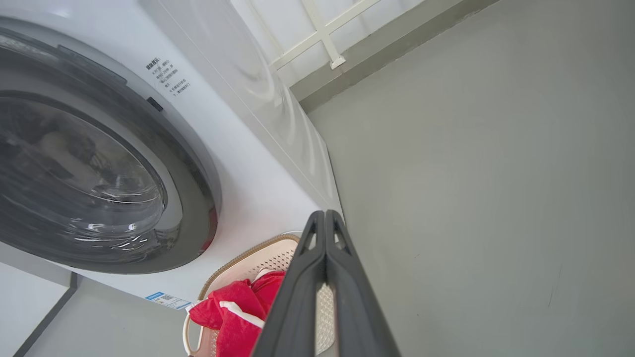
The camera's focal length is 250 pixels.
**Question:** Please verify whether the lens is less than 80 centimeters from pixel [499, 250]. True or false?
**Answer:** true

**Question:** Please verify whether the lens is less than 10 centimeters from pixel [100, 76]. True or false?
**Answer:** false

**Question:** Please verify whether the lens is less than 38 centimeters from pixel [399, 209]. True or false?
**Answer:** false

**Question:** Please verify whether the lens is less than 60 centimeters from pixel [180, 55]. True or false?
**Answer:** true

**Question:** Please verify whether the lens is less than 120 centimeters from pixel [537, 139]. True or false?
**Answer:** true

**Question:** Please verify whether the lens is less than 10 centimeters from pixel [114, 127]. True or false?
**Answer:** false

